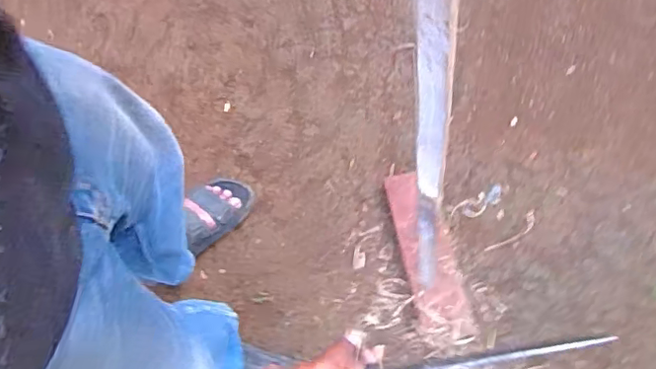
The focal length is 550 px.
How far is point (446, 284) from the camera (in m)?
1.156
